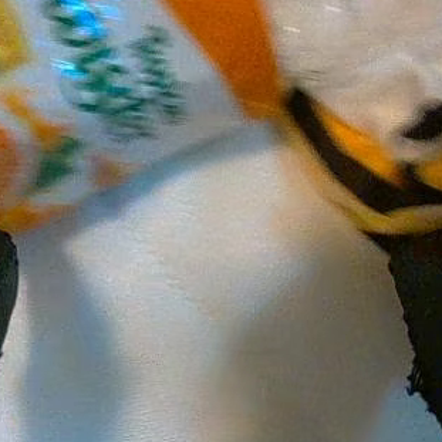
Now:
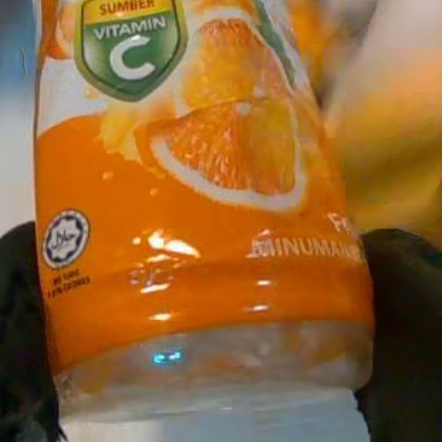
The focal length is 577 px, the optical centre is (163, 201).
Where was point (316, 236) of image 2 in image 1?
moved
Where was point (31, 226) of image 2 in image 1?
on the gripper
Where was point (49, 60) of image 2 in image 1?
moved
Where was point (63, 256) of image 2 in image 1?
moved
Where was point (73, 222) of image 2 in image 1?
moved
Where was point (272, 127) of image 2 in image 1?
moved
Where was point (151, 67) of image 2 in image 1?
moved
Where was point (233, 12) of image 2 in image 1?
moved
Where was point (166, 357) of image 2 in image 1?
moved
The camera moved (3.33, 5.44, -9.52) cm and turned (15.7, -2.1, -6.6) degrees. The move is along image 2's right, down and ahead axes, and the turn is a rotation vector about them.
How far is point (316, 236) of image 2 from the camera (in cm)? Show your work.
Same point in image 1: it moved, so can't triangulate
Estimated depth: about 7.5 cm
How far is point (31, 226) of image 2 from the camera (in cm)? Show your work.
Same point in image 1: it moves with the camera, so can't triangulate
Estimated depth: about 9.0 cm
